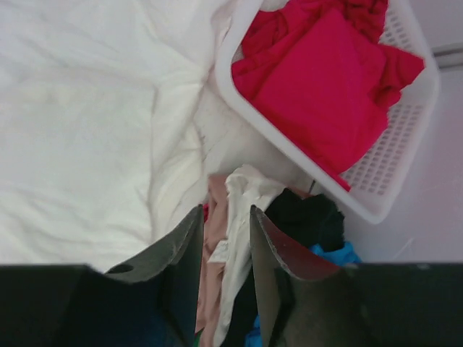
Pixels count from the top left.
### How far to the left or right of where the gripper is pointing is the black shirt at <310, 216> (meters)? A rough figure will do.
Best guess: 0.09 meters right.

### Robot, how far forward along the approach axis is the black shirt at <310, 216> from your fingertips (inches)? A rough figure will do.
The black shirt at <310, 216> is 3 inches ahead.

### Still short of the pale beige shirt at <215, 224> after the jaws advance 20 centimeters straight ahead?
No

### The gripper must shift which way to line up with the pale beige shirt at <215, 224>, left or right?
Pretty sure it's left.

